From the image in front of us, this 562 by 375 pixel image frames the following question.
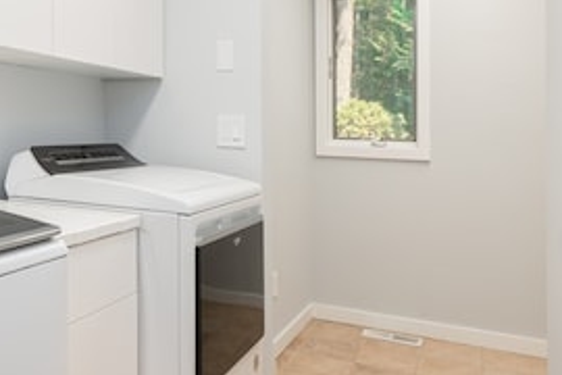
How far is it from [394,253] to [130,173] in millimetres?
2370

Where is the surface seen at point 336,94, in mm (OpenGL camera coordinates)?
(311, 567, -4259)

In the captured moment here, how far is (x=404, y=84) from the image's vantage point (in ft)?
13.6

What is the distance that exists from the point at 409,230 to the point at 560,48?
2195 millimetres

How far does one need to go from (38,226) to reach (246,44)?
1.47 meters

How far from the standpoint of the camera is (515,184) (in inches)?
151

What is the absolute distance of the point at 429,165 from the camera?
398cm

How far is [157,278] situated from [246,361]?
2.03 ft

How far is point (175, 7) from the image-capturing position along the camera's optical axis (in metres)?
2.47

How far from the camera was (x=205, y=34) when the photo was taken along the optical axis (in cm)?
244

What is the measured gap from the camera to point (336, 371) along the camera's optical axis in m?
3.29

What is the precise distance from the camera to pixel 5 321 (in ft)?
2.94

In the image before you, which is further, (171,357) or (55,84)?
(55,84)

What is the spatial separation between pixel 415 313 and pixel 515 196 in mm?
865

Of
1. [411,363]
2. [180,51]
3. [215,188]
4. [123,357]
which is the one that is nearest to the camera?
[123,357]

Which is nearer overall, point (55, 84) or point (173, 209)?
point (173, 209)

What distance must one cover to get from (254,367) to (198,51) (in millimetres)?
1207

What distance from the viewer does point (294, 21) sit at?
12.6 feet

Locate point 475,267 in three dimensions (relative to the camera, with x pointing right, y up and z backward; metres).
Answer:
(1.09, -0.49, -3.89)

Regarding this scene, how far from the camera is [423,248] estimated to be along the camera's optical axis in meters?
4.00

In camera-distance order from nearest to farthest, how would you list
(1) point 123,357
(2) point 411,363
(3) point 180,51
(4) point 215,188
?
(1) point 123,357, (4) point 215,188, (3) point 180,51, (2) point 411,363

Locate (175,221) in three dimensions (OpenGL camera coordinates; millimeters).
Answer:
(-291, -95, -1685)

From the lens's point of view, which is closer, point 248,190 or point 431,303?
point 248,190
